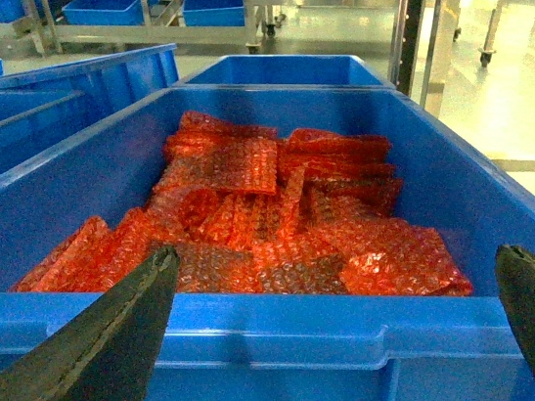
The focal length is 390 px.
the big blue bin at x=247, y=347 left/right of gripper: left
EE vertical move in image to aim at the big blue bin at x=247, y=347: down
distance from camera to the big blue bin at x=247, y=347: 14 cm
